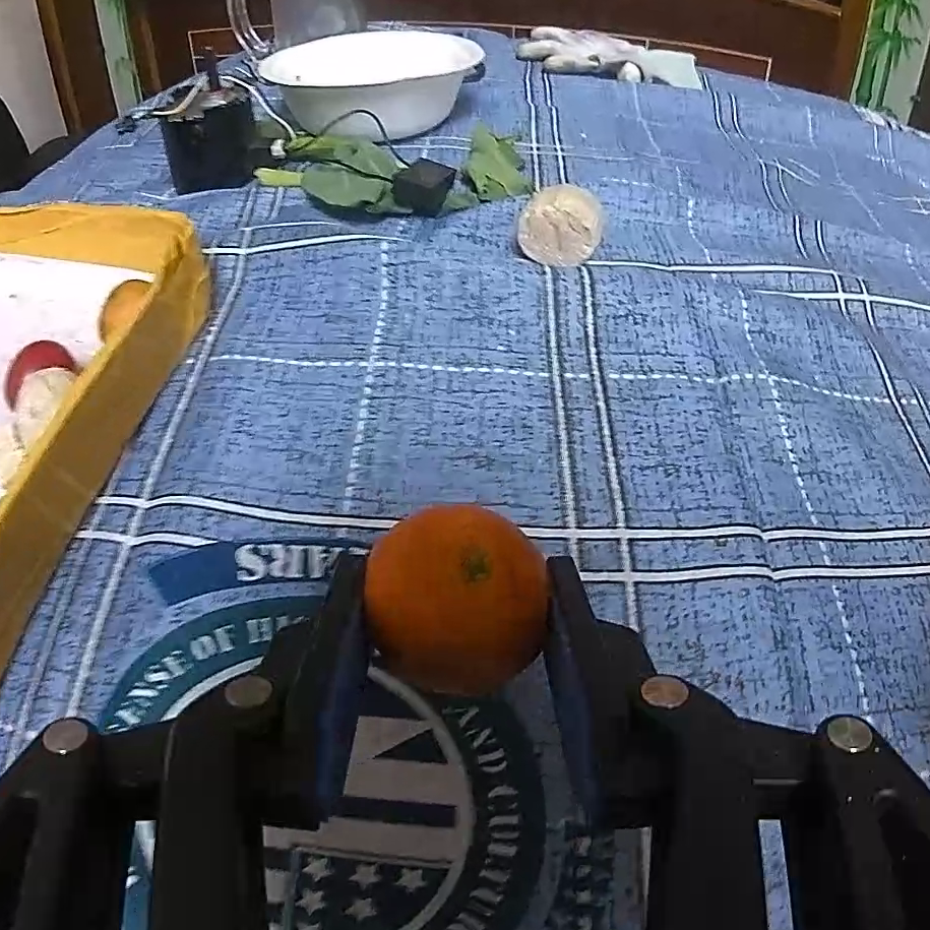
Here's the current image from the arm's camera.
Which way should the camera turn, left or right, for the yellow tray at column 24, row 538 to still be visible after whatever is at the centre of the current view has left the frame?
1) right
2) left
2
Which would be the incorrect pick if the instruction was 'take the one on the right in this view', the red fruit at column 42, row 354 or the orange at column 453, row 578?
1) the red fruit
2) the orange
1
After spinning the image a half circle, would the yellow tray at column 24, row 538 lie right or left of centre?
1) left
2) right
2
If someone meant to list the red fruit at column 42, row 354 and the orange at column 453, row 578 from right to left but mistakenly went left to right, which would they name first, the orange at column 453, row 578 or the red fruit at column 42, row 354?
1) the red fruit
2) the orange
1
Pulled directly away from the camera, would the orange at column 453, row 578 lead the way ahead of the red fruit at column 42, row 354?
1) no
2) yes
1
